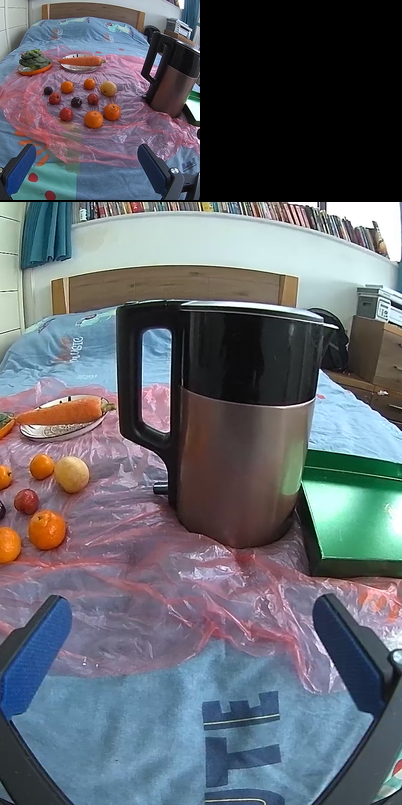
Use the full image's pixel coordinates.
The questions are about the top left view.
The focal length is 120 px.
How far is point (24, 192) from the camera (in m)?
0.161
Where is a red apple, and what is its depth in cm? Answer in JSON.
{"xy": [66, 114], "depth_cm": 29.0}
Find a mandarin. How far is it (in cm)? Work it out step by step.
Pixel: (93, 119)
Endpoints: (83, 119), (103, 119)
Size in pixels = 103 - 83 = 20 px
Physical size ≈ 4.7 cm
Depth = focal length · physical size / size in pixels = 120 · 4.7 / 20 = 28.2 cm
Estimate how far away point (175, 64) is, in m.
0.238
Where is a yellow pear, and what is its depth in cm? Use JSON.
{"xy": [109, 88], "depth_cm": 35.9}
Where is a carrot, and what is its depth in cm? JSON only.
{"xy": [81, 60], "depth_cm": 49.1}
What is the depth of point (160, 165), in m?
0.068
